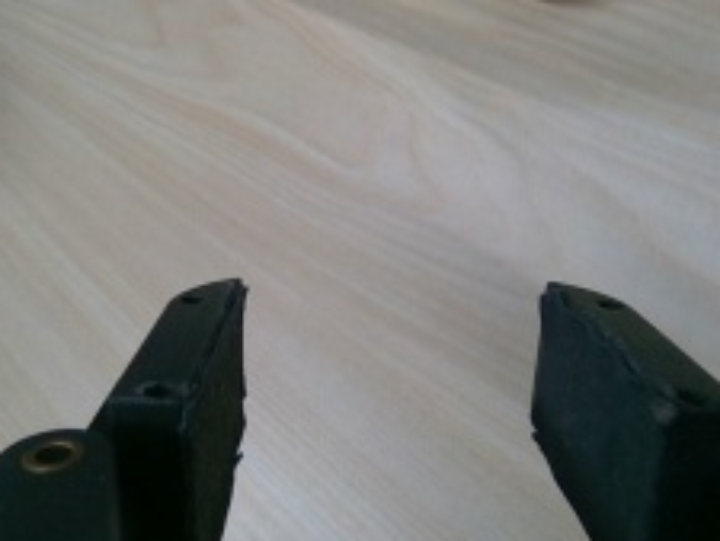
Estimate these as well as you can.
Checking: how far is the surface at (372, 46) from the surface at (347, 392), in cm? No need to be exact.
12 cm
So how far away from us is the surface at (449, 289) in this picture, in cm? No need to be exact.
19 cm
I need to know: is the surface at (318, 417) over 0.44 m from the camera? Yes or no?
no
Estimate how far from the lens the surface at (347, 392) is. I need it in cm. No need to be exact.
19 cm
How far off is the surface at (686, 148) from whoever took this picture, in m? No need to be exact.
0.18 m
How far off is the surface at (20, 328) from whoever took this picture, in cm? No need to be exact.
25 cm
